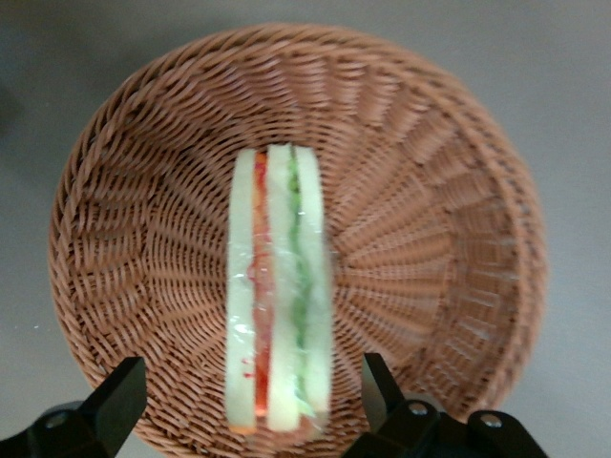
Input: Point to the sandwich, then give the depth in inches.
Output: (281, 291), 7.2 inches
Input: Is the basket at (449, 191) or the spot at pixel (303, 384) the nearer one? Answer in a sentence.
Output: The spot at pixel (303, 384) is closer to the camera.
